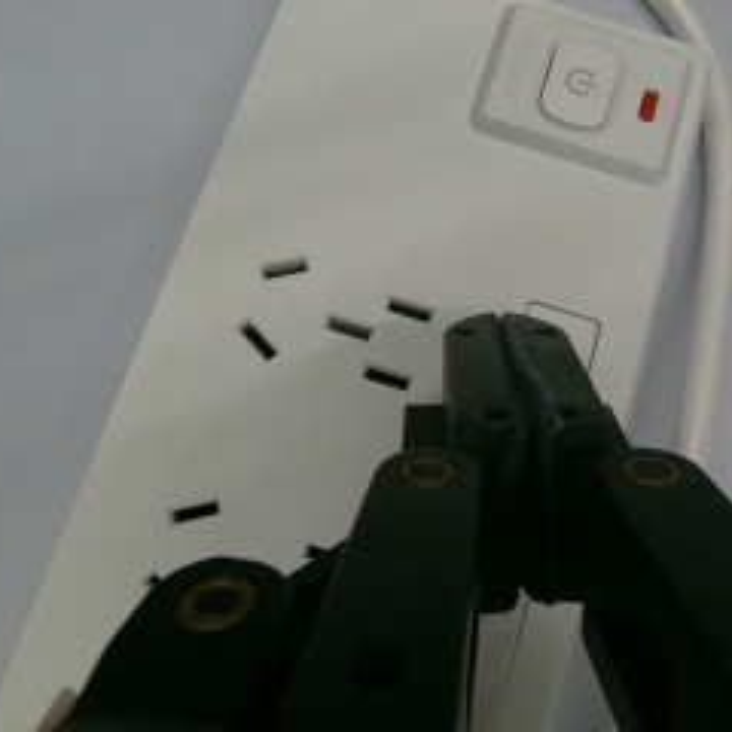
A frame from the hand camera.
If the switch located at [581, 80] is nudged a bit to the right in the camera view, does the horizontal gap between it and the white power strip shrink?
Answer: no
After a left-right flip of the image, is the red indicator to the left or right of the white power strip?
Answer: left
Pushing the switch rightward: does that bring it nearer the image centre?
Answer: no
To blur out the red indicator for privacy, which half of the image should I blur, left or right?
Answer: right
